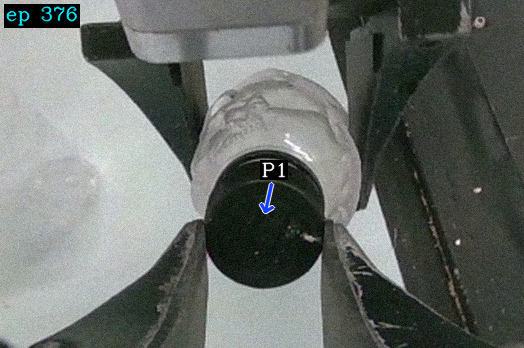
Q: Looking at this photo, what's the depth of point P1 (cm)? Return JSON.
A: {"value_cm": 14.7}
